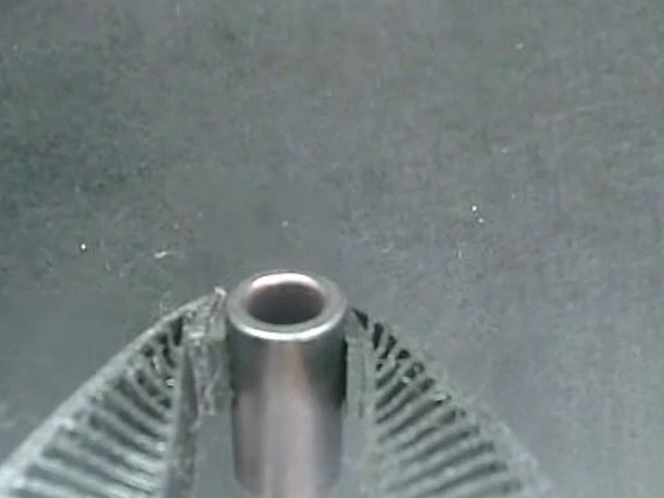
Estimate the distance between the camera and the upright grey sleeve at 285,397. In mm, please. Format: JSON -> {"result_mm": 122}
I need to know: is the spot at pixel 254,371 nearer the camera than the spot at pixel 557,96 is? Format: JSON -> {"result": true}
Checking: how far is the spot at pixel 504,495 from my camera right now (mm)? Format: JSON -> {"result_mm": 92}
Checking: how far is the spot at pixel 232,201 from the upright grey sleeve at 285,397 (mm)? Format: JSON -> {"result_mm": 110}
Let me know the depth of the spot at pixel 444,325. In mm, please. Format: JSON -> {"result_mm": 230}
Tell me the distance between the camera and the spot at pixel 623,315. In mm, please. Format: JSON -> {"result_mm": 236}
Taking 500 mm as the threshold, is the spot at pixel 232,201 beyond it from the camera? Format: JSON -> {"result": false}
